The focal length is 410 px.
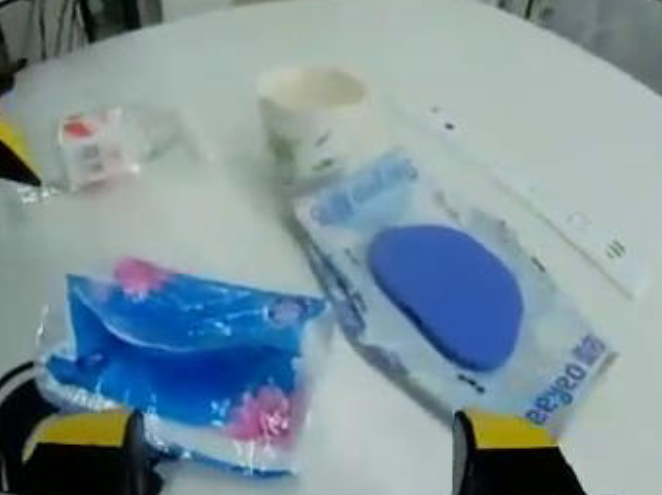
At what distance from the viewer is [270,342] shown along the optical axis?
0.574 ft

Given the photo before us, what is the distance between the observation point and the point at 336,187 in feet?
0.899

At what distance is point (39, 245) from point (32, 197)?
67mm

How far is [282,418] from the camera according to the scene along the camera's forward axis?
178 millimetres

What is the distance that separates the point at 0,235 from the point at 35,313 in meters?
0.101

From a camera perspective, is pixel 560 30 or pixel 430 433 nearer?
pixel 430 433

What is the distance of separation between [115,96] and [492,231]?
42.0 centimetres

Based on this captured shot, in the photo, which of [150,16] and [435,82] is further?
[150,16]

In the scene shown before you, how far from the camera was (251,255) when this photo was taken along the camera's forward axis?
0.260 m

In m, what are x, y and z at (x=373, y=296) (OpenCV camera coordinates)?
(0.025, 0.028, 0.238)

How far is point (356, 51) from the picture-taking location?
1.673ft

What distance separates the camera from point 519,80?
492 millimetres

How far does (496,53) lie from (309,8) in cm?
33.8

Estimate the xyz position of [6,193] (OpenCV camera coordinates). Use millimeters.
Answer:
(-295, -47, 288)

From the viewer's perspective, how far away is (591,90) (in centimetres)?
51.5

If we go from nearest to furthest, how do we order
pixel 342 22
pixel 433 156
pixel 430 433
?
pixel 430 433
pixel 433 156
pixel 342 22

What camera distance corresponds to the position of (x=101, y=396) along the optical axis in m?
0.160

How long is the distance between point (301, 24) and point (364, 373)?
56.7cm

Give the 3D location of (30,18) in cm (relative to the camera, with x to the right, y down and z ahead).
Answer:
(-137.9, -107.2, 130.9)

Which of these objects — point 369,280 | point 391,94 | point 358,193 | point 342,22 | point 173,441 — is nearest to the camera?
point 173,441

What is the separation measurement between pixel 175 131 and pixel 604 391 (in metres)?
0.360

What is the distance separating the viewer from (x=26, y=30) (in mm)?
1344
